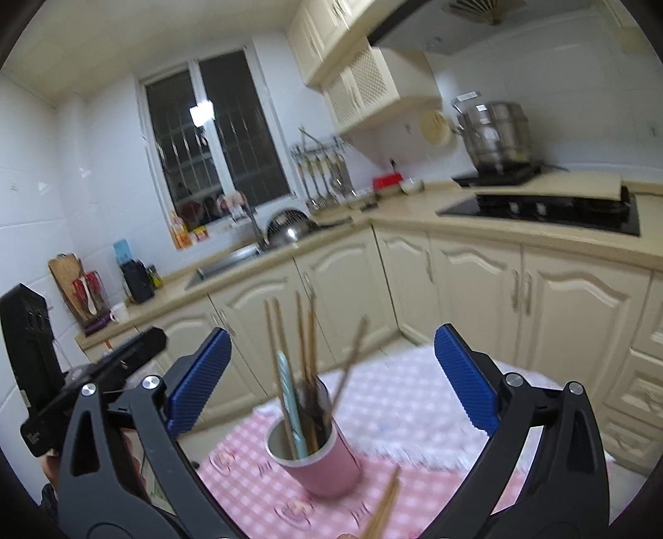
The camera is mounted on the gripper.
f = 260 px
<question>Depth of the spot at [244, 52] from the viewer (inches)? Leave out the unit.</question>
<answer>55.8</answer>
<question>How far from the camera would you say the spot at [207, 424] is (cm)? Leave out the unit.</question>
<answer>111.1</answer>
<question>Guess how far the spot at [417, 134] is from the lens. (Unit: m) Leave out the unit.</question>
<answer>1.451</answer>
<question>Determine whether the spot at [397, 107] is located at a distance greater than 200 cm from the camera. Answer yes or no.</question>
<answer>no</answer>
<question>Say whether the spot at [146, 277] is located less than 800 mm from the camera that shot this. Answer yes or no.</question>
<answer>no</answer>
